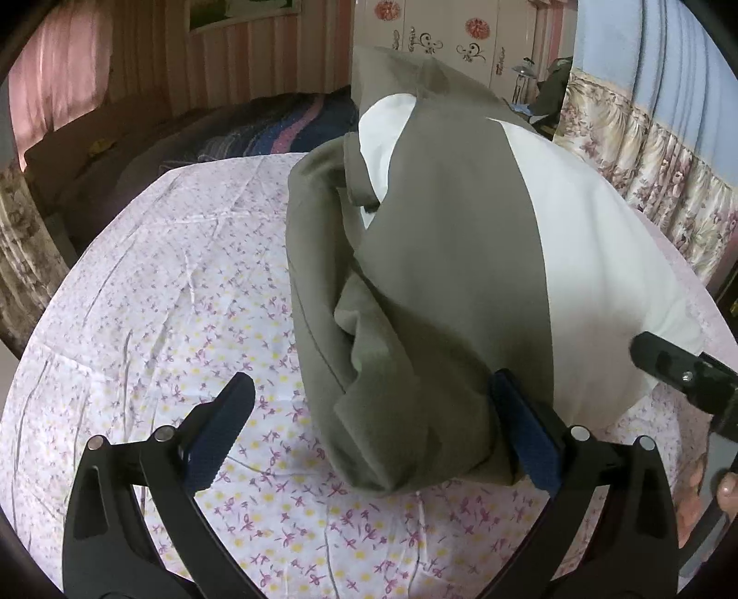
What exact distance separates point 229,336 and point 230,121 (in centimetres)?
187.1

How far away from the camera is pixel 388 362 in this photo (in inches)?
3.63

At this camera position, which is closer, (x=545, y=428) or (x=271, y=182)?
(x=545, y=428)

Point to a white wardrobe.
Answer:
[442, 41]

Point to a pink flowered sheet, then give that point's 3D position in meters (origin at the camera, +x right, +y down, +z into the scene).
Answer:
(184, 295), at (-0.138, 0.000, 0.181)

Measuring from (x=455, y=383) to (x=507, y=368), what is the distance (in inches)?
0.94

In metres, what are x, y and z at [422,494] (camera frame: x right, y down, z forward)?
(0.025, 0.091, 0.106)

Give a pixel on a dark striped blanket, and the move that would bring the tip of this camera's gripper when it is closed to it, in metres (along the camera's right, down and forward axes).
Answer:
(276, 134), offset (-0.426, -0.778, 0.984)

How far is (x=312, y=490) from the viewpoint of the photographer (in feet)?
0.346

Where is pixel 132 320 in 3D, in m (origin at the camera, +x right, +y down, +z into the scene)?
(-0.179, 0.019, 0.161)

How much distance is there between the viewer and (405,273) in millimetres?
118

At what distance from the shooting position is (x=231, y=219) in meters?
0.253

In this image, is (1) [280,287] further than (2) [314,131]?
No

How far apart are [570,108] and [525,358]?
586mm

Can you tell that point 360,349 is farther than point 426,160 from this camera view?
No

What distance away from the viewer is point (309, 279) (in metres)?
0.121

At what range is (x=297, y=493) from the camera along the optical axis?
104 mm

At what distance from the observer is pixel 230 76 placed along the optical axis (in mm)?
2070

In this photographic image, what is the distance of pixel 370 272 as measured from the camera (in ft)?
0.408
